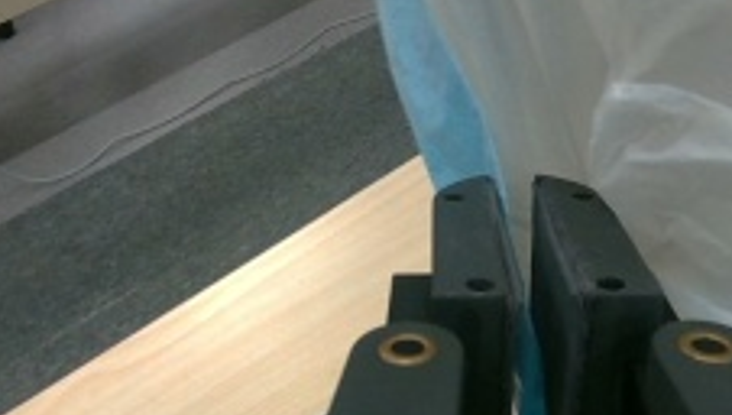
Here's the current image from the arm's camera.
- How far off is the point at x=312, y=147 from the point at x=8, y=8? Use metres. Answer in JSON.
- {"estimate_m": 0.59}
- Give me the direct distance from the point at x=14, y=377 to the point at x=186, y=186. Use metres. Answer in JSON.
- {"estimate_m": 0.43}
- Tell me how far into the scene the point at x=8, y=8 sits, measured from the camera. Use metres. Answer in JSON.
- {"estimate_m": 1.34}
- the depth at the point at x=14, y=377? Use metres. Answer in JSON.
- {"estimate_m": 1.22}
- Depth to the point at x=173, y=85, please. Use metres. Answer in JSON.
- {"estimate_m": 1.67}
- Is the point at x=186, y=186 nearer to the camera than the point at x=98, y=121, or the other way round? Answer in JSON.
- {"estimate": "point at x=186, y=186"}
